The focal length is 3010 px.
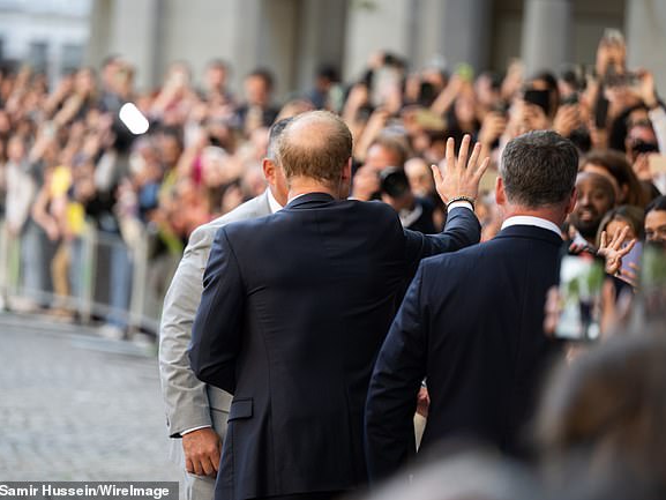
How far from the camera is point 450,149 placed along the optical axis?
406 inches

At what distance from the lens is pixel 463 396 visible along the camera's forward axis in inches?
346

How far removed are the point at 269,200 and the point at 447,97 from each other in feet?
51.6

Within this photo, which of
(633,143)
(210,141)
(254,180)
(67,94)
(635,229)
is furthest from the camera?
(67,94)

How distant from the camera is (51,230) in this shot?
35.7 m

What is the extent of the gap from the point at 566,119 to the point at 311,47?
39.2 meters

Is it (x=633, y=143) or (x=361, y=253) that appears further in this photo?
(x=633, y=143)

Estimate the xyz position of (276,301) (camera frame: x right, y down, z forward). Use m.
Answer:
(-0.19, 0.17, 9.88)

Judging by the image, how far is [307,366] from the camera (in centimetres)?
981

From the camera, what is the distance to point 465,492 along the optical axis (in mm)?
3382

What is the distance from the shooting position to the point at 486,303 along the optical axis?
875 cm

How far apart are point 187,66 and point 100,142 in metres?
7.25

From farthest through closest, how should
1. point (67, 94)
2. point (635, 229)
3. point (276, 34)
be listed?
point (276, 34) > point (67, 94) > point (635, 229)

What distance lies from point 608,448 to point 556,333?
3785 mm

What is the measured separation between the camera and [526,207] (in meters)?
8.91

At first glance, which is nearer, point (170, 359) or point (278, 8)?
point (170, 359)

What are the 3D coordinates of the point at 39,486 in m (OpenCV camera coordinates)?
(-1.60, 1.29, 16.46)

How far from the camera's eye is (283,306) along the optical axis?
9.88 m

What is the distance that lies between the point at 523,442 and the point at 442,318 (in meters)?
0.84

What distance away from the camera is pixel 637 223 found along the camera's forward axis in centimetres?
1414

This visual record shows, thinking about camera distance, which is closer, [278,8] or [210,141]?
[210,141]

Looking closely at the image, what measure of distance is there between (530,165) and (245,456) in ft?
5.56

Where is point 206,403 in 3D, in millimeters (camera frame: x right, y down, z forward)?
(-466, 563, 11033)
